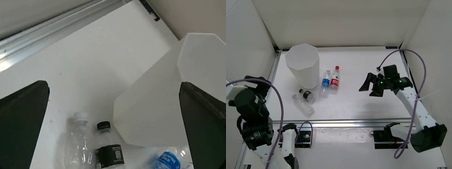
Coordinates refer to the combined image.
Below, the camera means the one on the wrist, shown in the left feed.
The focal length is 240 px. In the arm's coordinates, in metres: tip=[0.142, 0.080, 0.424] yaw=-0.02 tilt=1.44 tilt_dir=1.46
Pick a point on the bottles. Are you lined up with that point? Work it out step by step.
Bottles: pixel (108, 154)
Where the gripper would land if lowered vertically: (6, 160)
Gap right in the image: about 0.193 m
Gap up in the image: about 0.019 m
Image right, in the arm's axes = (cos(yaw), sin(yaw)) = (cos(-0.02), sin(-0.02)) = (1.000, -0.020)
Image up, in the arm's axes = (-sin(yaw), cos(yaw)) = (0.020, 1.000)
Move = gap right * image right + gap up * image up = 0.193 * (1.000, -0.020) + 0.019 * (0.020, 1.000) = (0.193, 0.015) m
New position = tip + move = (0.142, 0.080) + (0.193, 0.015) = (0.335, 0.095) m
Distance to move = sqrt(0.193^2 + 0.015^2) = 0.194 m
Lined up (within 0.02 m)? 0.194 >= 0.02, so no
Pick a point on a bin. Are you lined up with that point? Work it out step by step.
Bin: pixel (192, 75)
Where the gripper would land if lowered vertically: (6, 160)
Gap right in the image: about 0.323 m
Gap up in the image: about 0.180 m
Image right, in the arm's axes = (cos(yaw), sin(yaw)) = (cos(-0.02), sin(-0.02)) = (1.000, -0.020)
Image up, in the arm's axes = (-sin(yaw), cos(yaw)) = (0.020, 1.000)
Move = gap right * image right + gap up * image up = 0.323 * (1.000, -0.020) + 0.180 * (0.020, 1.000) = (0.327, 0.174) m
New position = tip + move = (0.142, 0.080) + (0.327, 0.174) = (0.469, 0.254) m
Distance to move = sqrt(0.327^2 + 0.174^2) = 0.370 m
Lined up (within 0.02 m)? 0.370 >= 0.02, so no
